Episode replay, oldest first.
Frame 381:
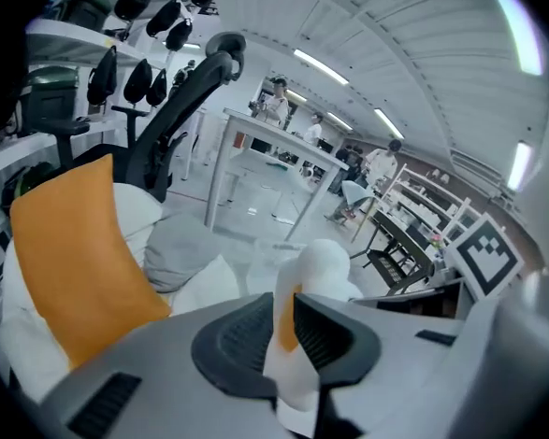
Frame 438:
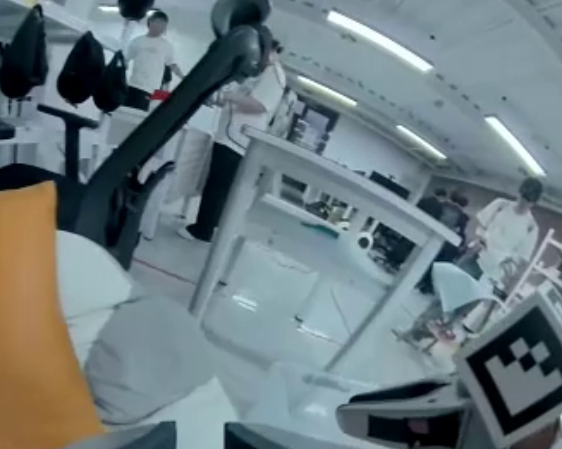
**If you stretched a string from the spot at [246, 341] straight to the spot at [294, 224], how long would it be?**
Roughly 59 centimeters

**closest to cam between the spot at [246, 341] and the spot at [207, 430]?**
The spot at [207, 430]

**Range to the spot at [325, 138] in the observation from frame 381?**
Roughly 480 centimeters

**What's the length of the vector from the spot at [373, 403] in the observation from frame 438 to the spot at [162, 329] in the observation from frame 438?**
Roughly 42 centimeters

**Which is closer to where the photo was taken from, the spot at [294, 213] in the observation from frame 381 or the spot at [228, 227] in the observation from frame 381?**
The spot at [228, 227] in the observation from frame 381

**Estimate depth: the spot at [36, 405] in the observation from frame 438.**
Roughly 19 centimeters

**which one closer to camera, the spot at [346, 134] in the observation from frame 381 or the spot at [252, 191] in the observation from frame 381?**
The spot at [252, 191] in the observation from frame 381

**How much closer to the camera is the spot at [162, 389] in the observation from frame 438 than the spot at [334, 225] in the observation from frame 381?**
171 centimeters

